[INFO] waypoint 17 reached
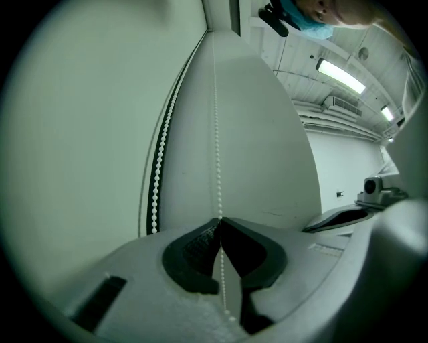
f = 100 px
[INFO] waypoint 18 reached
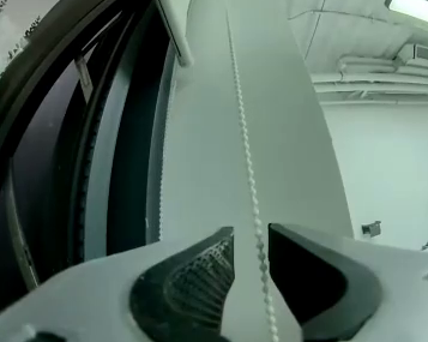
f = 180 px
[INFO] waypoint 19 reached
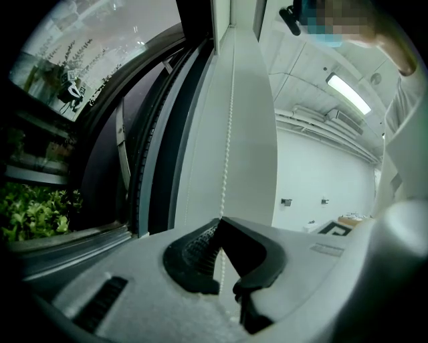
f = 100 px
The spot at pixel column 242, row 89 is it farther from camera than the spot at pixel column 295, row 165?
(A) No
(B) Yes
(A) No

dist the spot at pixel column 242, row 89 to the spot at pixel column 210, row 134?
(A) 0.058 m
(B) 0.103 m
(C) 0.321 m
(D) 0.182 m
(D) 0.182 m

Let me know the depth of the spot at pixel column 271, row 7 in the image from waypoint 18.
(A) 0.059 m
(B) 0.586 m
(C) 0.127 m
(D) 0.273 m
(D) 0.273 m

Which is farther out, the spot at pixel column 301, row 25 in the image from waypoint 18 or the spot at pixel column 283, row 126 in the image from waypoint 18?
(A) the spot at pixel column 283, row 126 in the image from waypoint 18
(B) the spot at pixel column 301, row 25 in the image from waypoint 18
(B) the spot at pixel column 301, row 25 in the image from waypoint 18

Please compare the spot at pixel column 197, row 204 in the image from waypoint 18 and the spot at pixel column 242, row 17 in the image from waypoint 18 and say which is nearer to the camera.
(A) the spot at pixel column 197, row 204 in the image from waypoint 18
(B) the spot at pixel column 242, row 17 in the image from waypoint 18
(A) the spot at pixel column 197, row 204 in the image from waypoint 18

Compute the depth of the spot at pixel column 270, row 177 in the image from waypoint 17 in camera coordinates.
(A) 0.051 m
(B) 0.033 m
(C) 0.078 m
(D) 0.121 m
(D) 0.121 m

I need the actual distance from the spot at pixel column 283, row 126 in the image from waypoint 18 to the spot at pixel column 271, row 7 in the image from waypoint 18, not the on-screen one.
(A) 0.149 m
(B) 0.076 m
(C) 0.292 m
(C) 0.292 m

